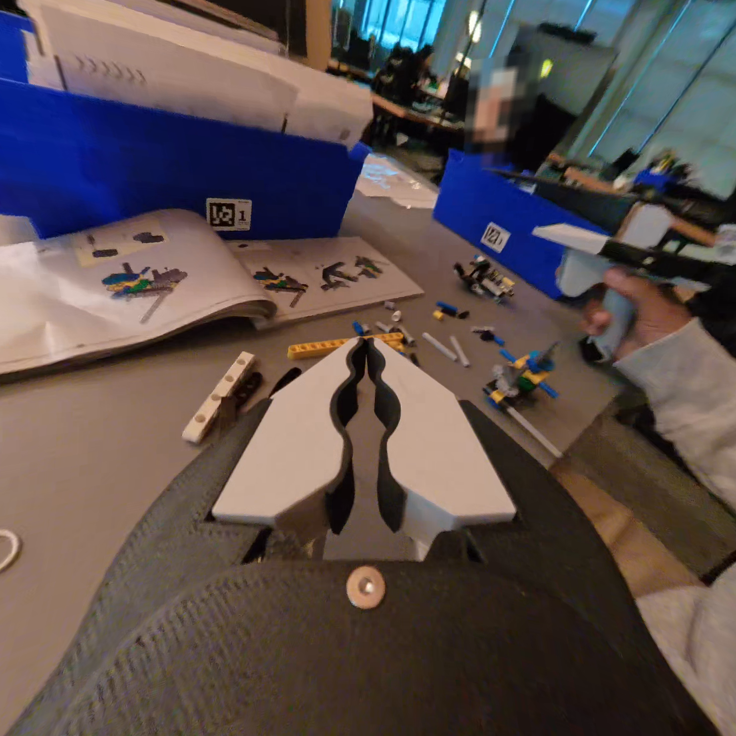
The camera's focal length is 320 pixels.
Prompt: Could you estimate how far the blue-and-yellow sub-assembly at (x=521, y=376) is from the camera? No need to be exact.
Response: Roughly 10 inches.

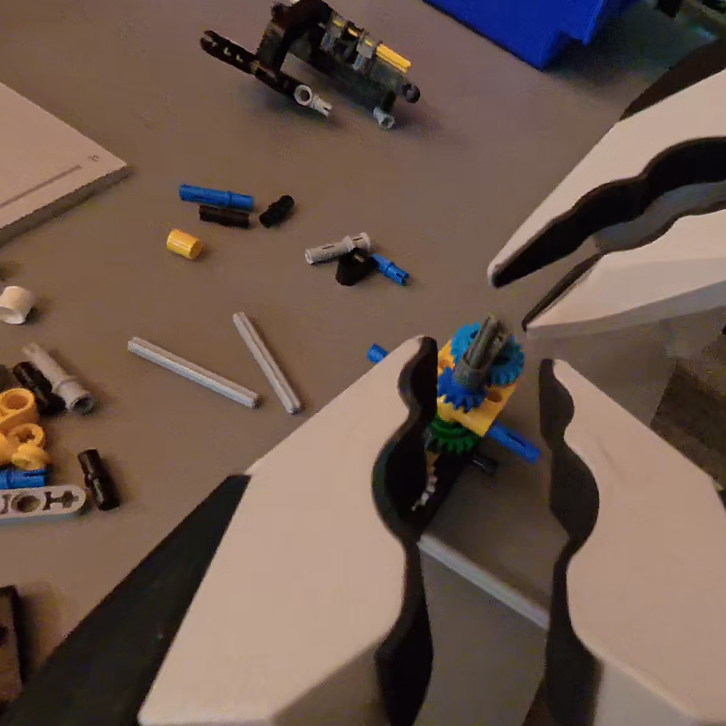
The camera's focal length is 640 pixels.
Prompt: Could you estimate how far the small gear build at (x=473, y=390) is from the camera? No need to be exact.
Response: Roughly 7 inches.

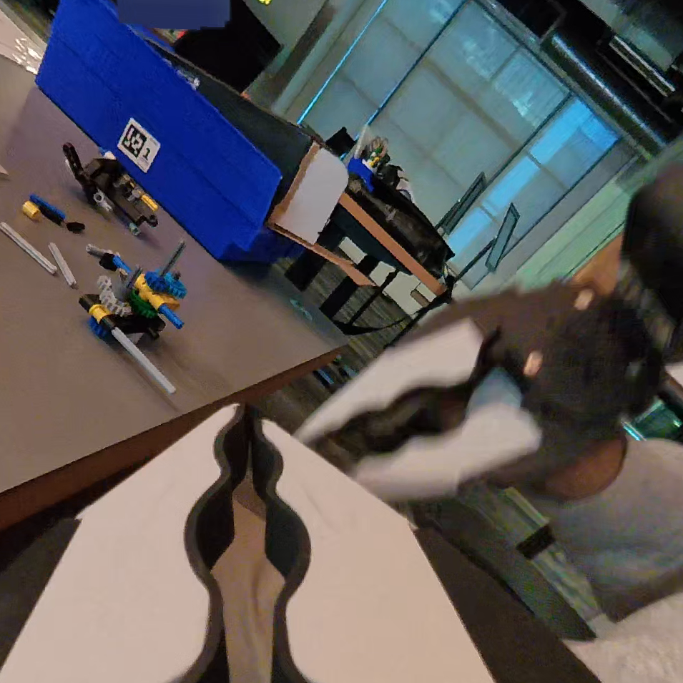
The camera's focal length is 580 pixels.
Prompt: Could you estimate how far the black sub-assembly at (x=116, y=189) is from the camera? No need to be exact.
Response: Roughly 19 inches.

